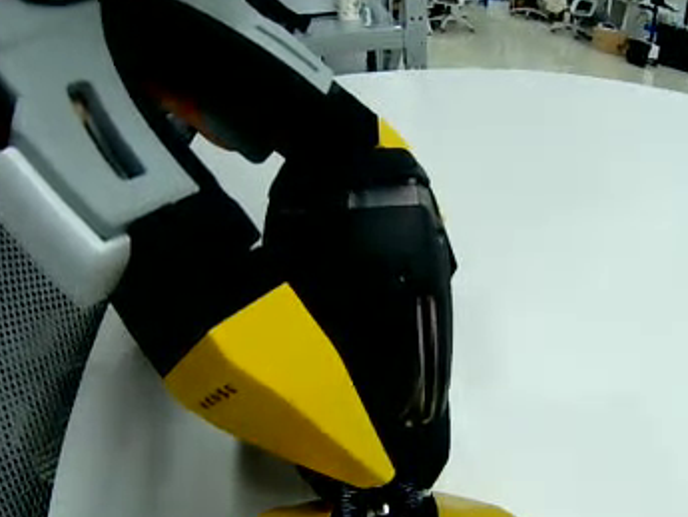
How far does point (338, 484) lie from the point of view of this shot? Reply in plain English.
Point (338, 484) sits 4.2 in from the camera.

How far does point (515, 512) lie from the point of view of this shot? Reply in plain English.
Point (515, 512) sits 4.2 in from the camera.

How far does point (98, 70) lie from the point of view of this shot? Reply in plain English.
Point (98, 70) sits 2.9 in from the camera.

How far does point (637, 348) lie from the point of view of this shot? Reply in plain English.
Point (637, 348) sits 5.8 in from the camera.

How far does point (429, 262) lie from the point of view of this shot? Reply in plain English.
Point (429, 262) sits 3.5 in from the camera.

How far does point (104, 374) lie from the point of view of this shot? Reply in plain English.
Point (104, 374) sits 6.5 in from the camera.

